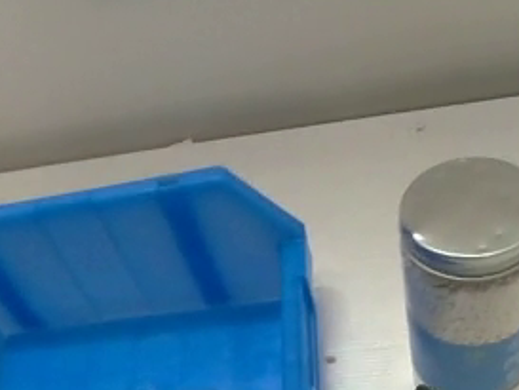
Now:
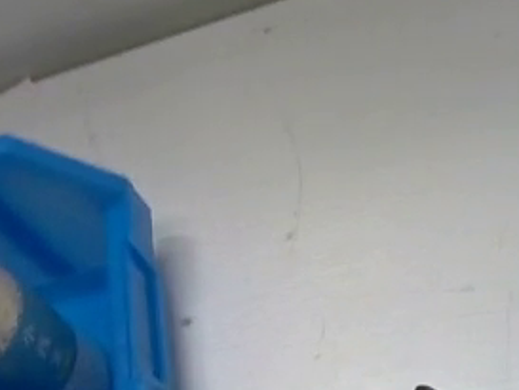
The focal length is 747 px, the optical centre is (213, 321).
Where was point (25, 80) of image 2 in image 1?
[187, 141]
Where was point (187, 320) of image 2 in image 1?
[331, 358]
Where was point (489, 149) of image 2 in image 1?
out of view
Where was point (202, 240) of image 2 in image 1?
[349, 294]
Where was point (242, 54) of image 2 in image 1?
[395, 146]
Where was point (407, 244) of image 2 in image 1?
out of view
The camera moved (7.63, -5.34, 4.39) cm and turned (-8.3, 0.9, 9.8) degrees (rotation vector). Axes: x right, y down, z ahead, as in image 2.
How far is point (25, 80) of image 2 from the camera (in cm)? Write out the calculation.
Same point in image 1: (187, 141)
Lens distortion: small
With the camera's turn undone = (187, 141) rotated by (8.3, -0.9, -9.8) degrees = (133, 30)
Parallax in x = 133 - 25 = 108 px
Pixels from centre = 133 - 213 = -80 px
Depth = (focal length * move right - pixels from centre * move ahead) / parallax = (747 * 7.63 - (-80) * 4.39) / 108 = (5699.61 - (-351.2)) / 108 = 6050.81 / 108 = 56.0 cm
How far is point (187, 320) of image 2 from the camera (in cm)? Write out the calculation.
Same point in image 1: (331, 358)
Lens distortion: small
With the camera's turn undone = (331, 358) rotated by (8.3, -0.9, -9.8) degrees = (315, 230)
Parallax in x = 315 - 187 = 128 px
Pixels from centre = 315 - 213 = 102 px
Depth = (focal length * move right - pixels from centre * move ahead) / parallax = (747 * 7.63 - 102 * 4.39) / 128 = (5699.61 - 447.78) / 128 = 5251.83 / 128 = 41.0 cm
